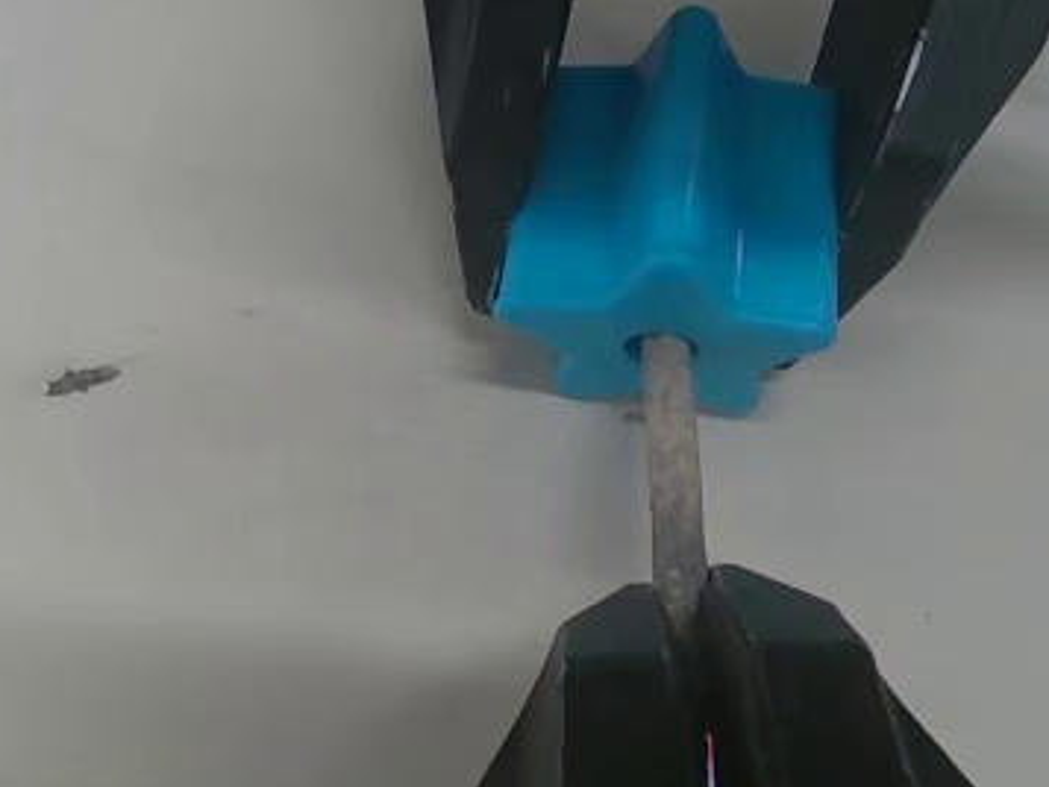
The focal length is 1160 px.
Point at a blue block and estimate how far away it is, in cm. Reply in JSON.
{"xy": [677, 215], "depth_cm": 10.1}
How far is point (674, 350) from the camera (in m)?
0.11
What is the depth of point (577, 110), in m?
0.11
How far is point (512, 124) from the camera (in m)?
0.10
